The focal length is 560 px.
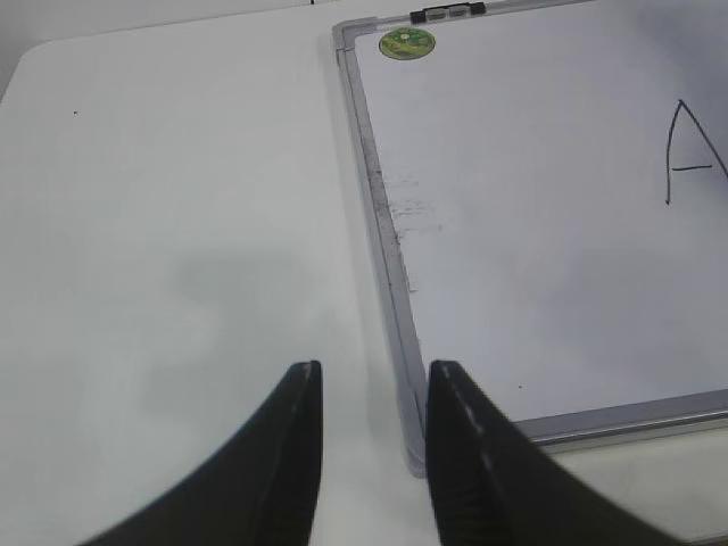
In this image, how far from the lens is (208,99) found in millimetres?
510

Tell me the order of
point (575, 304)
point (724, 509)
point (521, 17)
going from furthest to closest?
point (521, 17) > point (575, 304) > point (724, 509)

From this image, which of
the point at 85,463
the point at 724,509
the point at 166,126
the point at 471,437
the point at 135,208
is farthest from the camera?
the point at 166,126

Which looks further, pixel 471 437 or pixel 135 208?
pixel 135 208

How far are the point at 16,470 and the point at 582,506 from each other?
1.115ft

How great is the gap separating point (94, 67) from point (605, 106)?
473 millimetres

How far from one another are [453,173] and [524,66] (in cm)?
14.6

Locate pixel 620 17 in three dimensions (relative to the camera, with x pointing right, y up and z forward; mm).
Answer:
(238, 220, 524)

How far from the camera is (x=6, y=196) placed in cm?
45.0

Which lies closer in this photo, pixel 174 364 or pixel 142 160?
pixel 174 364

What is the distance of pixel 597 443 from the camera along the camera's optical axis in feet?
0.97

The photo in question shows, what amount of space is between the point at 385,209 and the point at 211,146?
0.17 meters

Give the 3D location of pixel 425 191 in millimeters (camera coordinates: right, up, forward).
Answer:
(45, 46, 409)

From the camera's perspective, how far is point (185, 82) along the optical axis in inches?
20.80

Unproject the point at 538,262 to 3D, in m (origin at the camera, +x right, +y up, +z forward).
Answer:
(0.113, -0.005, 0.364)

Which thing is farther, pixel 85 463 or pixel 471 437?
pixel 85 463

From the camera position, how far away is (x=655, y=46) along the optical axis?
0.49m

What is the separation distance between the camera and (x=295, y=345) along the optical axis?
0.35 meters

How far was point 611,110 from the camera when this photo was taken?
447 mm

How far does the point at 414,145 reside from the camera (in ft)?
1.45

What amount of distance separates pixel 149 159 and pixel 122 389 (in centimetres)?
20.7

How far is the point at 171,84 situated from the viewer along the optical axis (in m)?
0.53

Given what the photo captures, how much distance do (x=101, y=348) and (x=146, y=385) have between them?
0.143 ft
